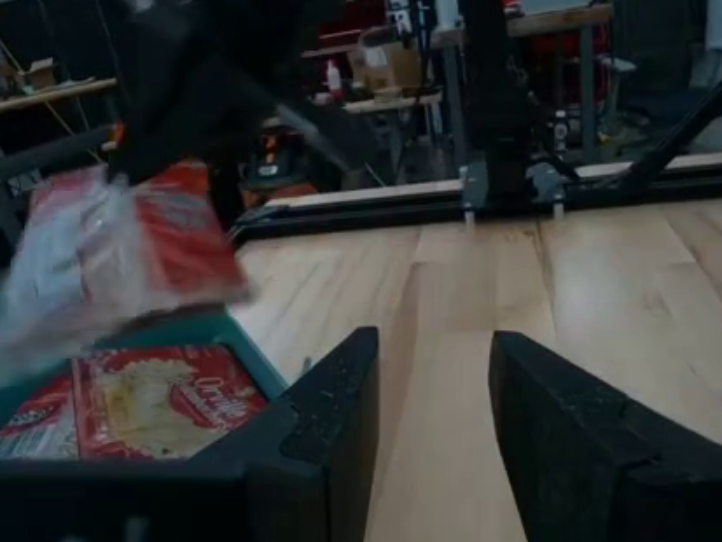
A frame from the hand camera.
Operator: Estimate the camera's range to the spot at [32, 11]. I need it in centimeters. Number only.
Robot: 444.9
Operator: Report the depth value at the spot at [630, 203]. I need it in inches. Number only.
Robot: 26.1
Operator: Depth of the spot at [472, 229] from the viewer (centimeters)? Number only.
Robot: 68.6
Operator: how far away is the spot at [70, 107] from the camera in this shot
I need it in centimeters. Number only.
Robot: 413.4
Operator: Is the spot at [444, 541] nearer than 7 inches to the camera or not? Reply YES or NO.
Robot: NO.
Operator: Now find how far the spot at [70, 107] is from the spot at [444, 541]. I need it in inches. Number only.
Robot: 180.3
